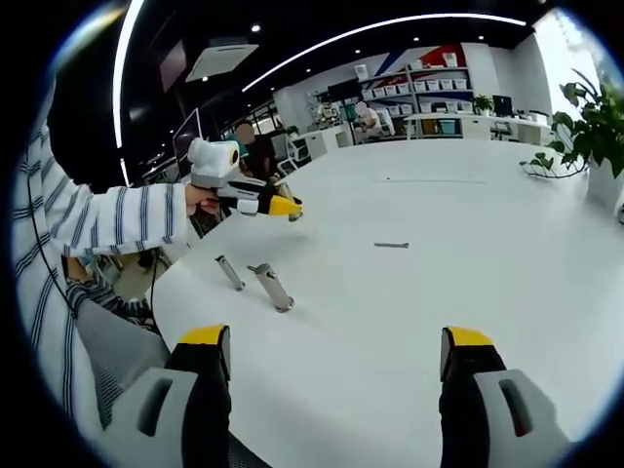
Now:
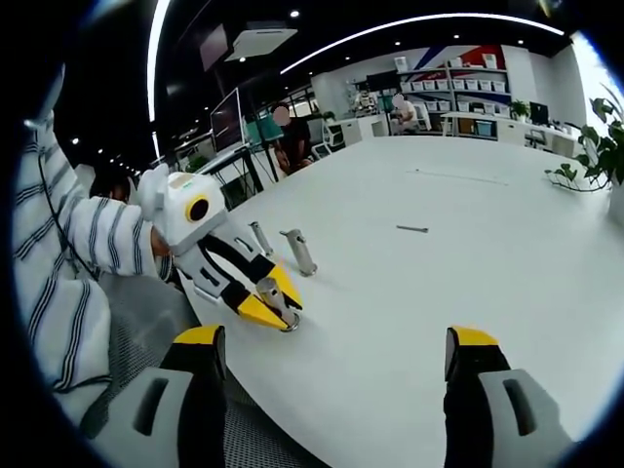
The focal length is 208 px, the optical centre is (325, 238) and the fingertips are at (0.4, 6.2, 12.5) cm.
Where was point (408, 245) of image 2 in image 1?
[388, 263]
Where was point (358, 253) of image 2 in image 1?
[335, 280]
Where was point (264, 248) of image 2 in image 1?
[235, 282]
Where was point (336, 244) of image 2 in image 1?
[311, 272]
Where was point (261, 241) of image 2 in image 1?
[231, 275]
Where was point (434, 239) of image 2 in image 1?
[414, 252]
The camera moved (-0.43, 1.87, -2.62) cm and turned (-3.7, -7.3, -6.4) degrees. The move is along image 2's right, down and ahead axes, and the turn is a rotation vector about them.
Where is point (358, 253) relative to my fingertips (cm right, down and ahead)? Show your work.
Same point in image 1: (335, 280)
Lens distortion: small
Corrected for the turn = (335, 280) rotated by (3.7, 7.3, 6.4) degrees = (358, 269)
Shift in y = 269 − 253 = 16 px
Pixels from centre = 269 − 238 = 31 px
Depth = (focal length × move down − pixels from centre × move ahead) / shift = (208 × 1.87 − 31 × (-2.62)) / 16 = (388.96 − (-81.22)) / 16 = 470.18 / 16 = 29.4 cm
Right of the camera = (x − centre x) × depth / focal length = (358 − 325) × 29.4 / 208 = 4.7 cm
Down from the camera = (y − centre y) × depth / focal length = (253 − 238) × 29.4 / 208 = 2.1 cm
Offset = (right, down, depth) − fingertips = (4.7, 2.1, 29.4) − (0.4, 6.2, 12.5) = (4.3, -4.1, 16.9) cm
Between the fingers? no
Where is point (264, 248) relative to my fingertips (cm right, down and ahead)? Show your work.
Same point in image 1: (235, 282)
Lens distortion: too large to triangulate
Depth ≈ 34.6 cm
Right of the camera ≈ -10.5 cm
Down from the camera ≈ 1.6 cm
Offset = (right, down, depth) − fingertips = (-10.5, 1.6, 34.6) − (0.4, 6.2, 12.5) = (-10.9, -4.6, 22.1) cm
Between the fingers? no
